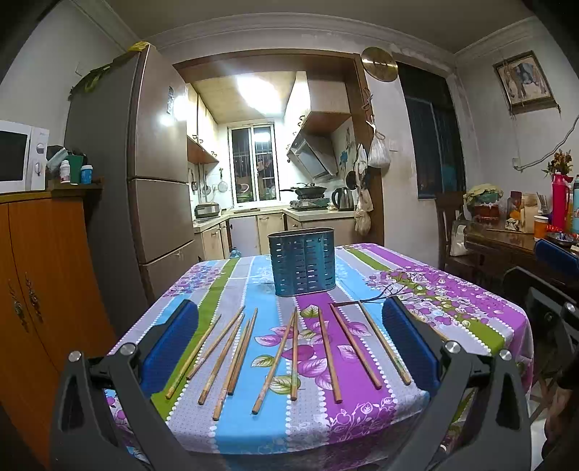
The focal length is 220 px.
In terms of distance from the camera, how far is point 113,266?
0.747 m

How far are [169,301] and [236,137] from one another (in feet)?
11.543

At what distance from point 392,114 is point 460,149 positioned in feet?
3.306

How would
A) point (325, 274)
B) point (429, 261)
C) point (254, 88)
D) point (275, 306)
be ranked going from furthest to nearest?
point (254, 88) → point (429, 261) → point (325, 274) → point (275, 306)

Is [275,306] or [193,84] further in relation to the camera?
[193,84]

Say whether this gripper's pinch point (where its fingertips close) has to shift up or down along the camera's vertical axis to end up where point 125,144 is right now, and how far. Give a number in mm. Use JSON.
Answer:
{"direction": "up", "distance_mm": 432}

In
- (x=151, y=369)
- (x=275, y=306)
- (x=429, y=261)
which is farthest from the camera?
(x=429, y=261)

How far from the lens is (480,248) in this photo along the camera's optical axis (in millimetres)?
751

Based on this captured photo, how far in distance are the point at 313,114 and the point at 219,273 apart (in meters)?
1.619

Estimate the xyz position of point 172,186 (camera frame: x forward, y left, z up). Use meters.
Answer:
(1.011, 0.610, 0.278)

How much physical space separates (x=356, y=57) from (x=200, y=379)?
2087mm

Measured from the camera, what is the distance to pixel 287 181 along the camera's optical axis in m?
3.588

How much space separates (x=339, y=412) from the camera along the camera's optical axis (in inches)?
7.03

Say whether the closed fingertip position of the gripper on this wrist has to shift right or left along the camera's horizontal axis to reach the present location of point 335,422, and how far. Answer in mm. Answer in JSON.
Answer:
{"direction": "right", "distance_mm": 46}

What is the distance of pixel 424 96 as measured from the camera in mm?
1520

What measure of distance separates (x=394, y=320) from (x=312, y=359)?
22.4 cm

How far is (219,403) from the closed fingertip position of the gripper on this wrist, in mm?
188

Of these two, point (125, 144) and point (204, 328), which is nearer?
point (204, 328)

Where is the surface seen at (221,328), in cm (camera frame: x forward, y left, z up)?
(37.8, 12.9, -16.4)

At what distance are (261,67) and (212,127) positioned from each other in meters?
1.738

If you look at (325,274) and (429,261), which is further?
(429,261)

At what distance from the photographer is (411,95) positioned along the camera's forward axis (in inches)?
58.77

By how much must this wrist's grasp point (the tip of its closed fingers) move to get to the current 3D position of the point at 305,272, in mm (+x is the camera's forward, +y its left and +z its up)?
(364, -33, -38)

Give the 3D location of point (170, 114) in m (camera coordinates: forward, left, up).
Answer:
(0.925, 0.640, 0.674)

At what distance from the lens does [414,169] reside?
1.518 metres

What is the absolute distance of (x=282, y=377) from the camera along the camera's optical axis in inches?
9.75

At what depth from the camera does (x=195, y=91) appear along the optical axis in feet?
6.350
